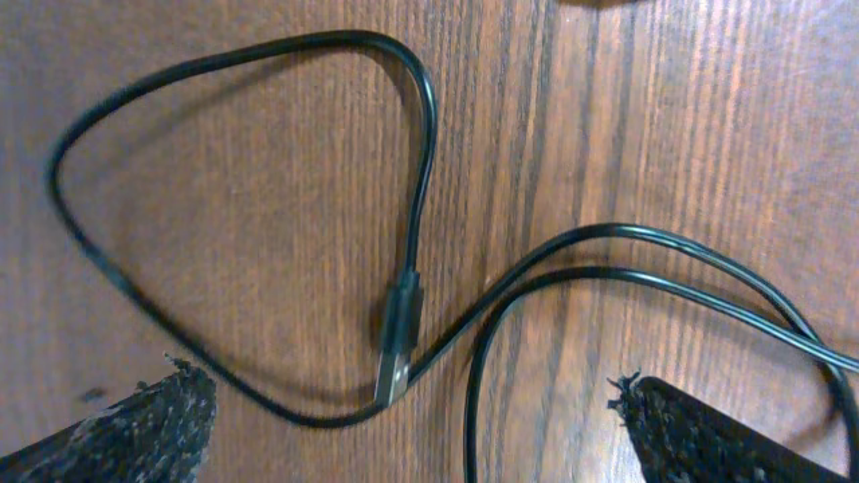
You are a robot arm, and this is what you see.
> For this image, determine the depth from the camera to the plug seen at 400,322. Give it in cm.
11.5 cm
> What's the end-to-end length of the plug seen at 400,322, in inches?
1.6 in
